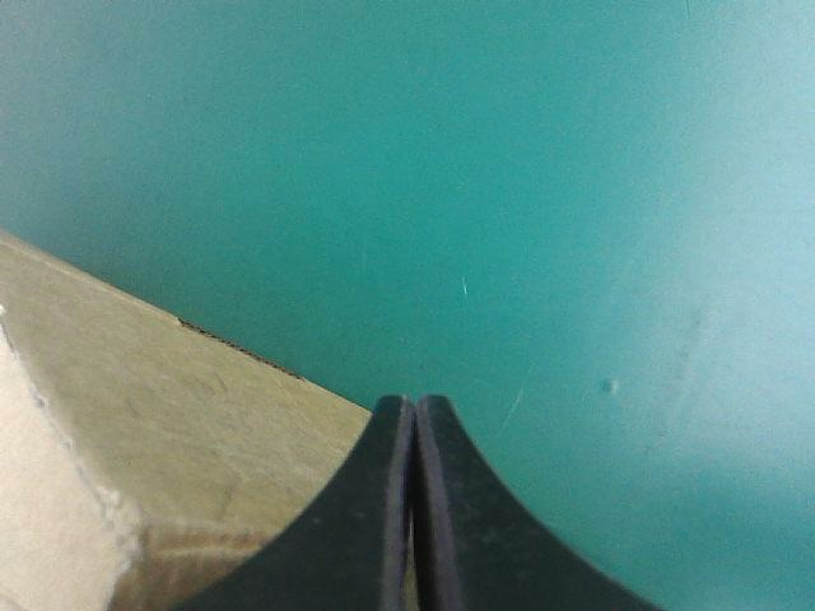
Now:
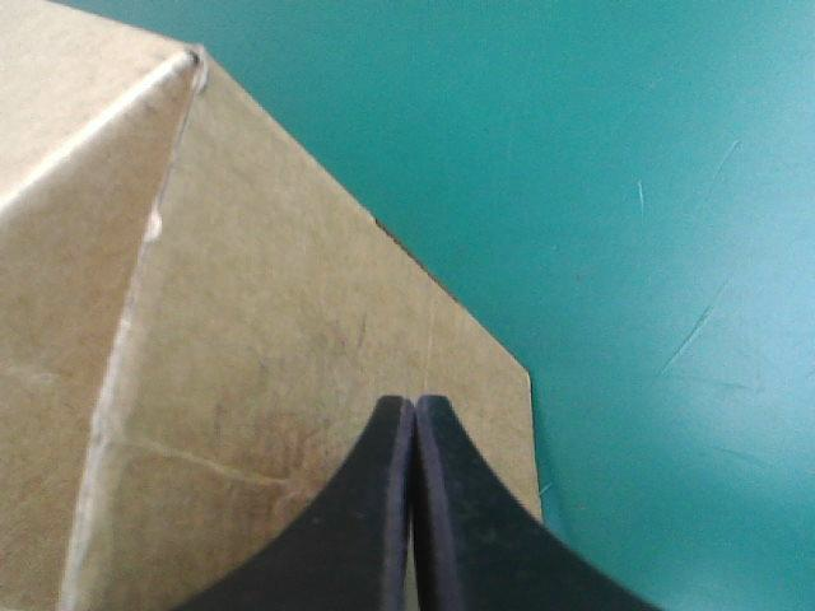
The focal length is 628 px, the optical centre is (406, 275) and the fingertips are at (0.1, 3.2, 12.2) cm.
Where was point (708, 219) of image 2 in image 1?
[520, 311]
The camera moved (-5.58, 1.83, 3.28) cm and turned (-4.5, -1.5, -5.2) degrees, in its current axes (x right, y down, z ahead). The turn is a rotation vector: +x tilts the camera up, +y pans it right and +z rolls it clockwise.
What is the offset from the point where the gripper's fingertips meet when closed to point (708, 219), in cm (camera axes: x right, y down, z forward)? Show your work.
Same point in image 1: (520, 311)
Lens distortion: small
With the camera's turn undone = (520, 311) rotated by (4.5, 1.5, 5.2) degrees = (535, 273)
Parallax in x = 535 - 708 = -173 px
Pixels from centre = 535 - 406 = 129 px
Depth = (focal length * move right - pixels from centre * move ahead) / parallax = (628 * (-5.58) - 129 * 3.28) / (-173) = (-3504.24 - 423.12) / (-173) = -3927.36 / (-173) = 22.7 cm
Right of the camera = (x - centre x) * depth / focal length = (708 - 406) * 22.7 / 628 = 10.9 cm
Down from the camera = (y - centre y) * depth / focal length = (219 - 275) * 22.7 / 628 = -2.0 cm
From the fingertips = (right, down, depth) - fingertips = (10.9, -2.0, 22.7) - (0.1, 3.2, 12.2) = (10.8, -5.2, 10.5) cm
Between the fingers? no
